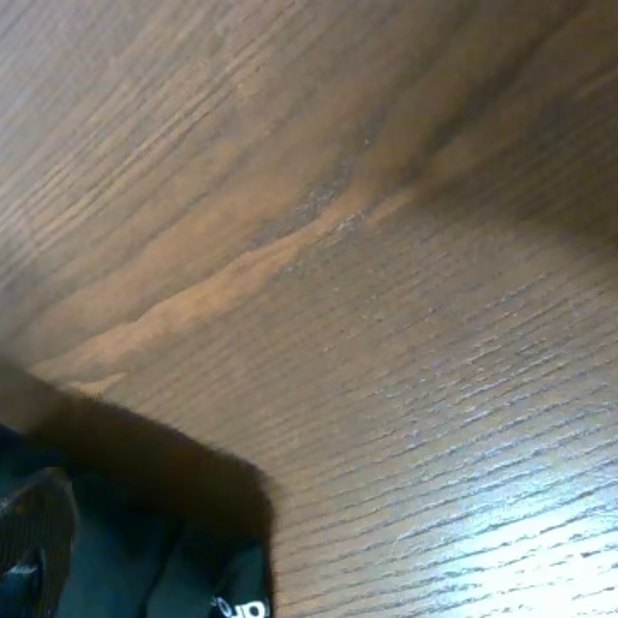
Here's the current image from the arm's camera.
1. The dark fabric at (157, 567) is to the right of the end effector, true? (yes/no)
No.
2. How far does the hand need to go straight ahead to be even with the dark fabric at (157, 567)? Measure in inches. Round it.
The dark fabric at (157, 567) is 3 inches ahead.
